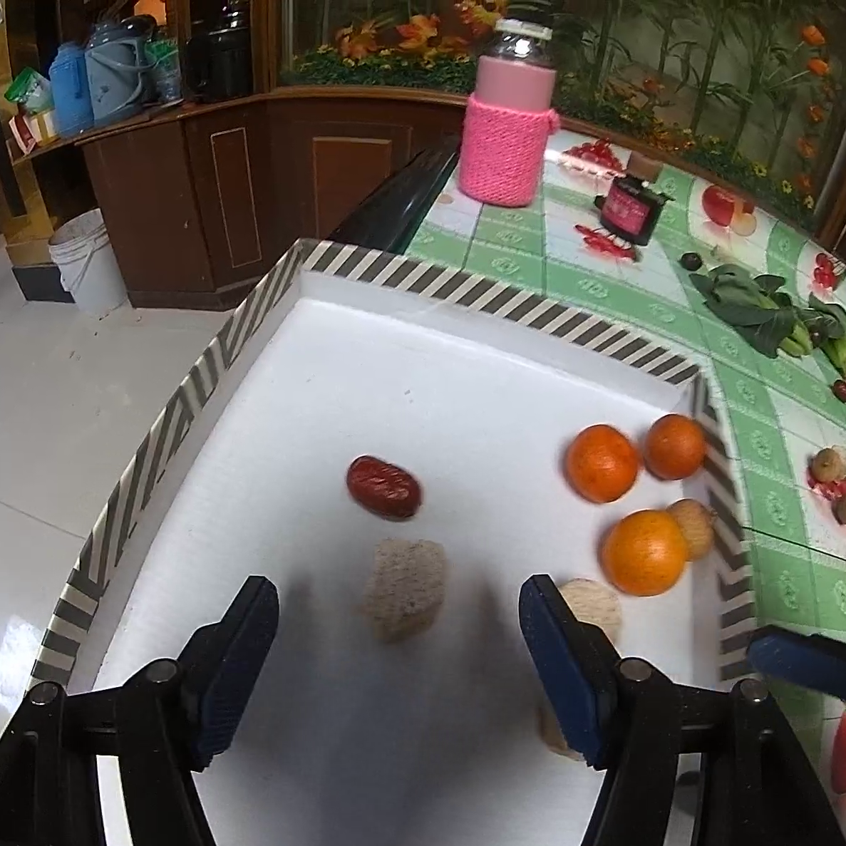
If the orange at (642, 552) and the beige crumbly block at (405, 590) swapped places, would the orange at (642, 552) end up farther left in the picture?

yes

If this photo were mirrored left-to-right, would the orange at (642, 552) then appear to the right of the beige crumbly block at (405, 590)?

no

